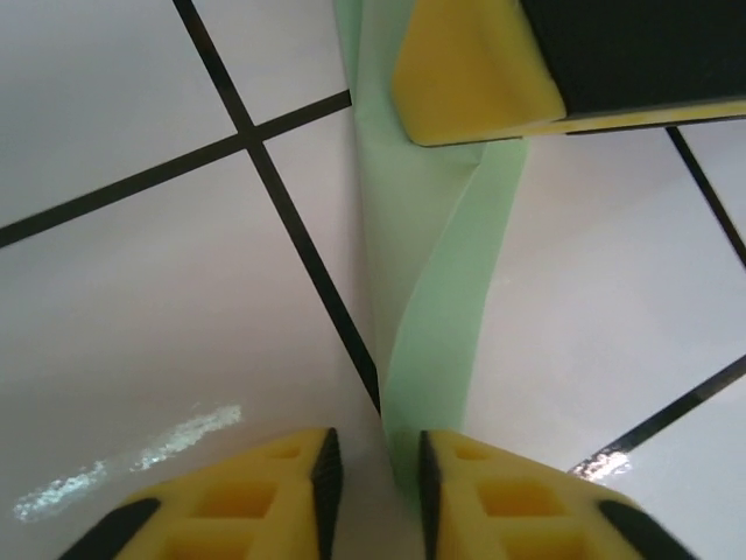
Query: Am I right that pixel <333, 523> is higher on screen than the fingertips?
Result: no
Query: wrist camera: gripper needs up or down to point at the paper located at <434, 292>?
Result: up
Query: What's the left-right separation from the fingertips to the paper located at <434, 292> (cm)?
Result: 1.3 cm right
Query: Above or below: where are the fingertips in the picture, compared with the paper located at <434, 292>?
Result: below
